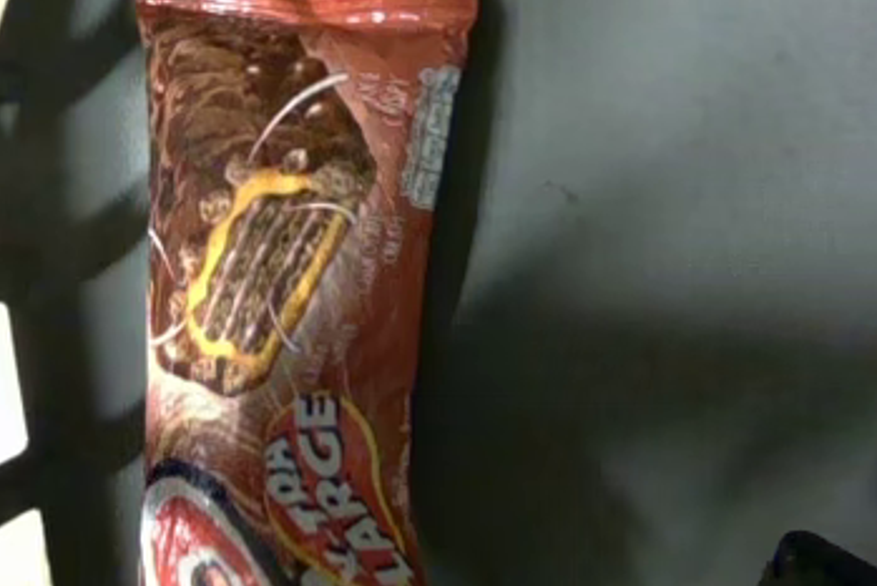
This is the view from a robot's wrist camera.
<question>Suppose the red-brown snack bar wrapper at 282,315 gets nudged to the left in the picture; would it end up more centred?</question>
<answer>no</answer>
<question>Which vertical line of a 3x3 composition grid lies farther from the red-brown snack bar wrapper at 282,315: right or left?</question>
<answer>right</answer>
